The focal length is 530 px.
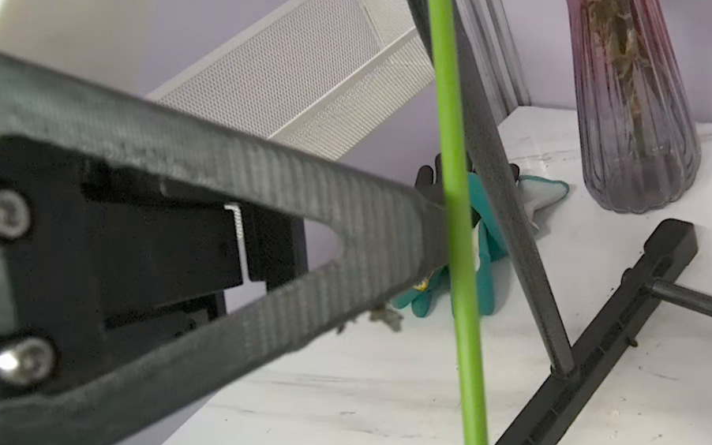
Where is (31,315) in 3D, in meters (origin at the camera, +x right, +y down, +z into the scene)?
(-0.047, 0.014, 0.093)

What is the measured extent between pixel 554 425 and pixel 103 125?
308 mm

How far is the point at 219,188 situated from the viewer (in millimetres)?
90

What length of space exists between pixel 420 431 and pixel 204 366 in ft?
1.093

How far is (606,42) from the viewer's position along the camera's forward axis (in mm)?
385

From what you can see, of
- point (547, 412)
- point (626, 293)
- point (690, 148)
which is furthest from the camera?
point (690, 148)

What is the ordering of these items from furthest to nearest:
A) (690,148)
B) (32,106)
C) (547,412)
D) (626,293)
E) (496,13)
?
1. (496,13)
2. (690,148)
3. (626,293)
4. (547,412)
5. (32,106)

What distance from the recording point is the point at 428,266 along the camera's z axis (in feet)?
0.296

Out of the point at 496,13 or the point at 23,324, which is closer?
the point at 23,324

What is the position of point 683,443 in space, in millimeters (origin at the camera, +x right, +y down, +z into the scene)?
(196, 123, 273)

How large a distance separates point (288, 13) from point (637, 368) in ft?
1.418

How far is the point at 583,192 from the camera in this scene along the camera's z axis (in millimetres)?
499

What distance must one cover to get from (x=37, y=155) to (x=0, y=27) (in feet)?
0.074

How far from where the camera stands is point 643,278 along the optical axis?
0.354 meters

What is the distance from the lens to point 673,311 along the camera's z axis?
0.345 m

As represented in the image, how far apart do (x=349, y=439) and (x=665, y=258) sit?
0.281 meters

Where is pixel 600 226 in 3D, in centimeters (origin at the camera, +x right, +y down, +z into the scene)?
(22.1, 0.1, 45.2)

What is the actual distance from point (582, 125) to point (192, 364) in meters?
0.423

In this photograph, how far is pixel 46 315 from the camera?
0.309 ft

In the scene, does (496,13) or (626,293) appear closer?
(626,293)

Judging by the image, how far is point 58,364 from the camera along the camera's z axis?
0.310 ft

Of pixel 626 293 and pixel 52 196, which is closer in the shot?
pixel 52 196

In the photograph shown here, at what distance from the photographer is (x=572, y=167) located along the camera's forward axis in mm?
541
